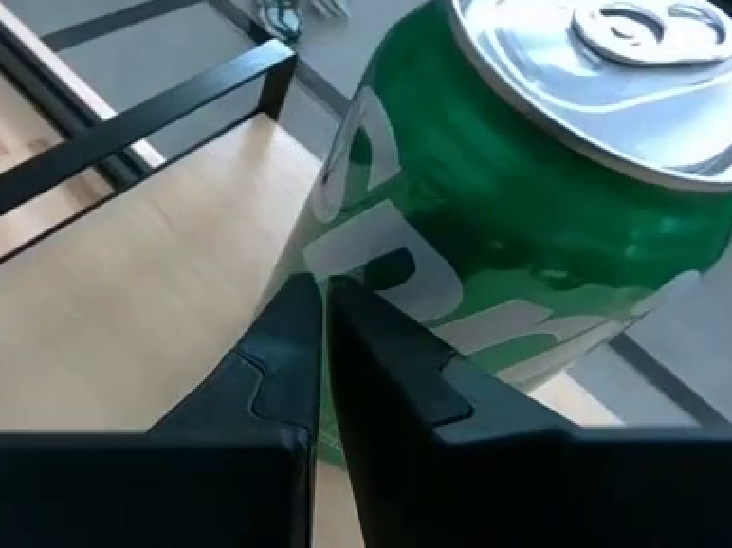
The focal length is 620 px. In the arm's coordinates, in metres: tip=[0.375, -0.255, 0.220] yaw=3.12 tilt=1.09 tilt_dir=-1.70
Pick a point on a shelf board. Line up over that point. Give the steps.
Shelf board: at (36, 321)
Spot straight below the gripper: below the image
Error right in the image: about -0.065 m
Error up in the image: about 0.031 m
Image right, in the arm's axes = (cos(yaw), sin(yaw)) = (cos(3.12), sin(3.12)) = (-1.000, 0.022)
Image up, in the arm's axes = (-sin(yaw), cos(yaw)) = (-0.022, -1.000)
Move = error right * image right + error up * image up = -0.065 * (-1.000, 0.022) + 0.031 * (-0.022, -1.000) = (0.064, -0.032) m
Target = tip + move = (0.375, -0.255) + (0.064, -0.032) = (0.439, -0.287) m
Length of the move = sqrt(0.064^2 + (-0.032)^2) = 0.072 m
Lined up before the move (within 0.02 m)? 0.072 >= 0.02, so no
